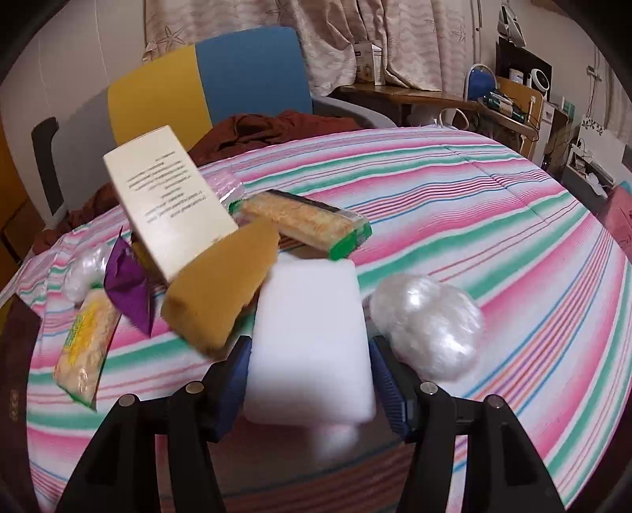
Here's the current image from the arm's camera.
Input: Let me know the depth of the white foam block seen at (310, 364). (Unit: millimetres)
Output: Approx. 100 millimetres
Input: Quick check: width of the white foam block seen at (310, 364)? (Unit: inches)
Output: Approx. 2.1 inches
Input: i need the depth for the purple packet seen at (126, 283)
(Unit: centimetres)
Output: Approx. 11.9 centimetres
